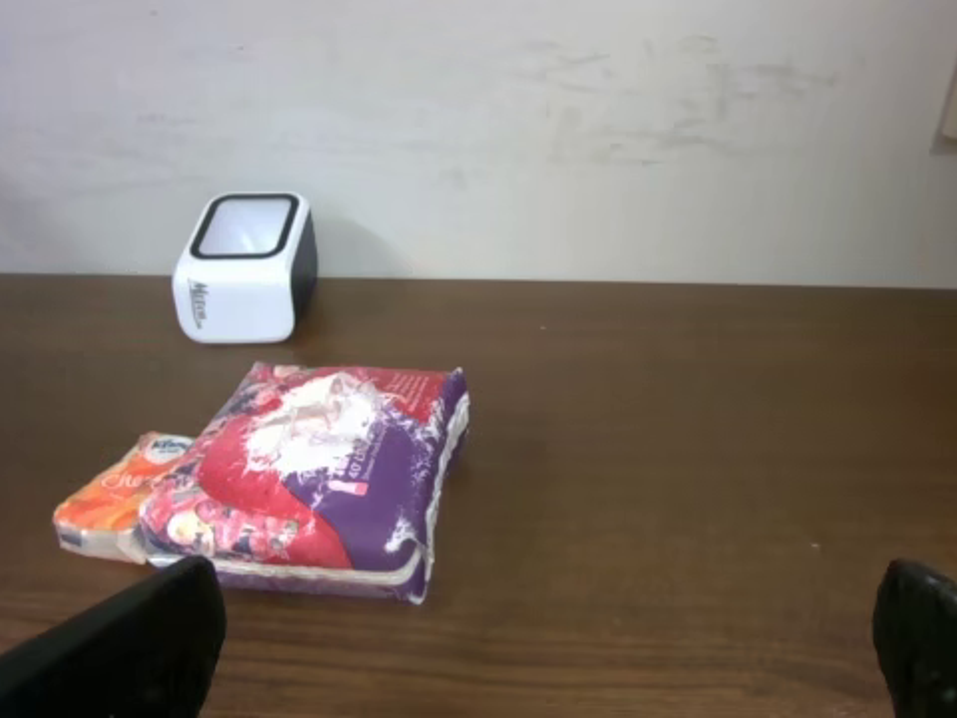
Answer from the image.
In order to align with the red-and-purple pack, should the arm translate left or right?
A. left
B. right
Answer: A
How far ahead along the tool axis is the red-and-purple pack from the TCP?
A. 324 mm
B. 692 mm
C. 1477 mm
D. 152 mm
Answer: D
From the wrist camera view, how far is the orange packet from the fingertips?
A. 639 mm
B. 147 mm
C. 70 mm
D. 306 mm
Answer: D
